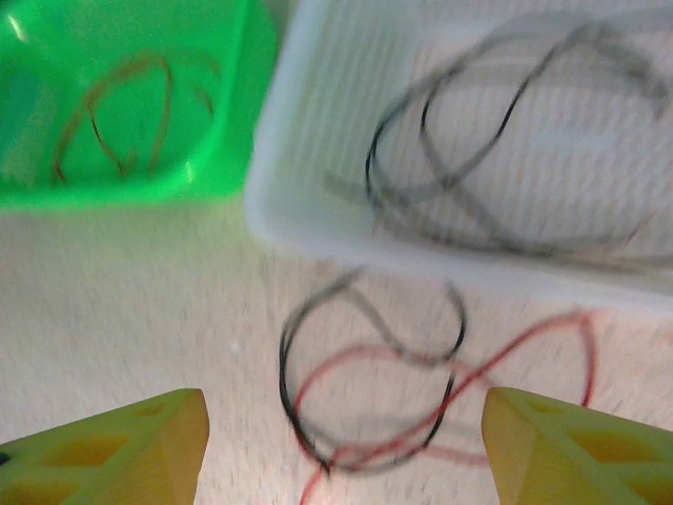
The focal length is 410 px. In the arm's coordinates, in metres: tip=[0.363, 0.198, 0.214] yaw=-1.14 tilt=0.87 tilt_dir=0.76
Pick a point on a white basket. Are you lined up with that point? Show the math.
White basket: pixel (353, 53)
Where the gripper would land, going straight down: (451, 407)
Gap right in the image ≈ -0.038 m
Gap up in the image ≈ 0.244 m
Image right, in the arm's axes = (cos(yaw), sin(yaw)) = (cos(-1.14), sin(-1.14)) = (0.418, -0.909)
Image up, in the arm's axes = (-sin(yaw), cos(yaw)) = (0.909, 0.418)
Move = gap right * image right + gap up * image up = -0.038 * (0.418, -0.909) + 0.244 * (0.909, 0.418) = (0.206, 0.137) m
New position = tip + move = (0.363, 0.198) + (0.206, 0.137) = (0.569, 0.335) m
Distance to move = sqrt(0.206^2 + 0.137^2) = 0.247 m
Lined up (within 0.02 m)? 0.247 >= 0.02, so no
